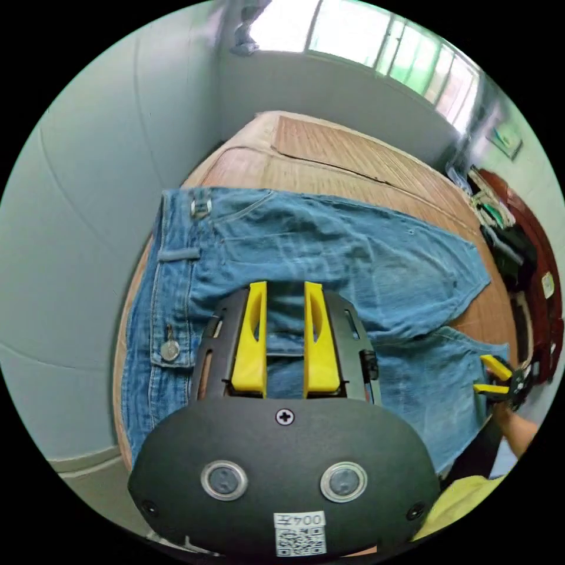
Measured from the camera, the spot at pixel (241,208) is 228 millimeters away.
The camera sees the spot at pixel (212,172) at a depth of 272 millimeters.
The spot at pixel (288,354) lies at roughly 169 millimeters from the camera.
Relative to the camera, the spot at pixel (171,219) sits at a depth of 186 millimeters.
